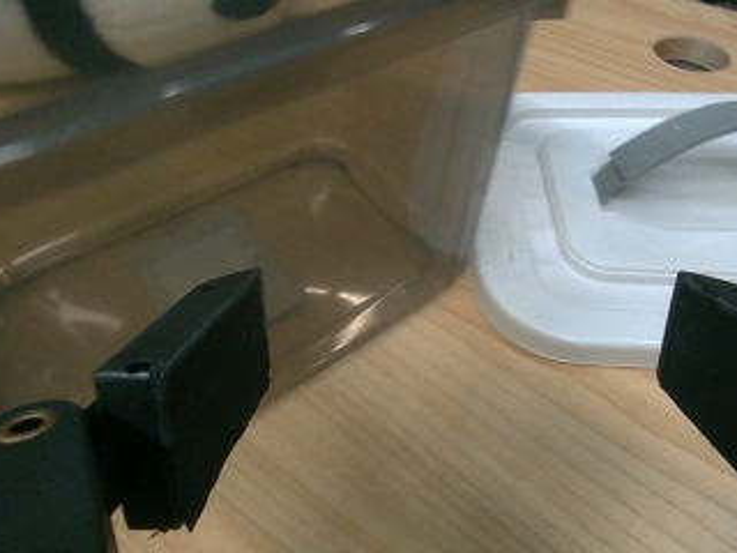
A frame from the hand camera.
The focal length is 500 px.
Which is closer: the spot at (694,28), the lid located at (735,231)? the lid located at (735,231)
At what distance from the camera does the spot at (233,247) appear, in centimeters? about 23.2 centimeters
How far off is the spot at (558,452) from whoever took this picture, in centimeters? about 16.1 centimeters
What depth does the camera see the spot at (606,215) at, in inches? about 8.5 inches
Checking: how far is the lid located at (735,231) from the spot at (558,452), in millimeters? about 134 millimeters
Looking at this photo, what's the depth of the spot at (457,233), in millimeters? about 217 millimeters
